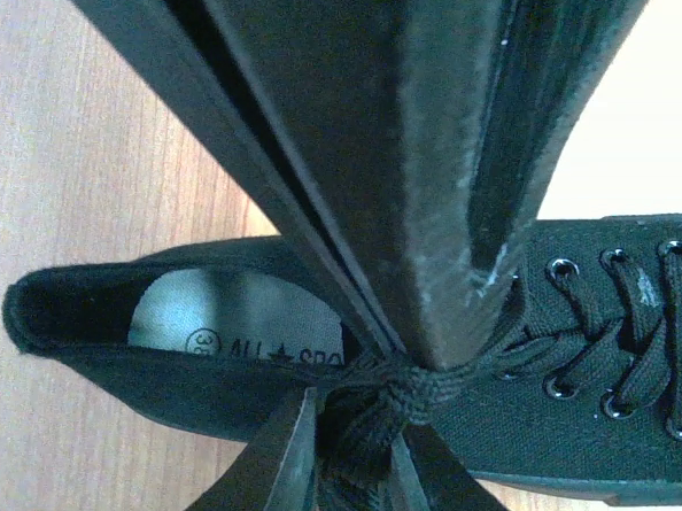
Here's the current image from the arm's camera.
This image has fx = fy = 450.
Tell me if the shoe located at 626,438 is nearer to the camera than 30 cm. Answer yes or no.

Yes

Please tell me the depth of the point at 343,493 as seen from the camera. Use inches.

That's 3.5 in.

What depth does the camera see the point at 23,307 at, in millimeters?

Looks like 113 mm.

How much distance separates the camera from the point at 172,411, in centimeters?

Somewhere near 13.3 cm.

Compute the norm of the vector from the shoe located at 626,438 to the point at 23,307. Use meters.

Somewhere around 0.164 m.

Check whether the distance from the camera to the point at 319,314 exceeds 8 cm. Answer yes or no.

Yes

